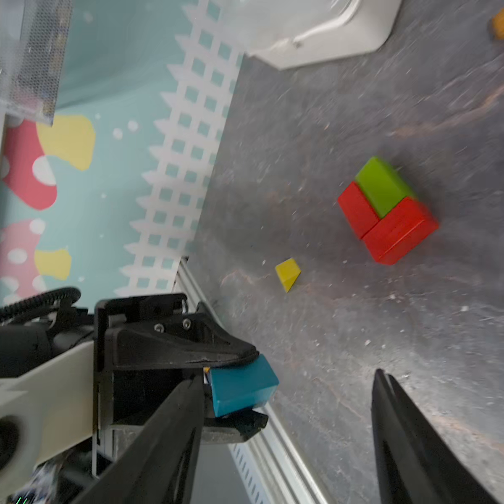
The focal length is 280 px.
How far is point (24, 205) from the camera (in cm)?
60.3
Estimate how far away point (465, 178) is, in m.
0.252
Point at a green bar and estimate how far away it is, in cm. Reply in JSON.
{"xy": [380, 182], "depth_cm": 28.7}
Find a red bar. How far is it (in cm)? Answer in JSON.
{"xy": [358, 211], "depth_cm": 30.4}
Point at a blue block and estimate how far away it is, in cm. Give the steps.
Position in the image: (243, 387)
Edges: (212, 393), (276, 376)
Apparent span = sqrt((276 - 212)^2 + (393 - 376)^2) = 66 px
Physical span: about 3.2 cm
Distance = focal length * physical span / apparent span = 280 * 3.2 / 66 = 13.6 cm
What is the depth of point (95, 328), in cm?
17.6
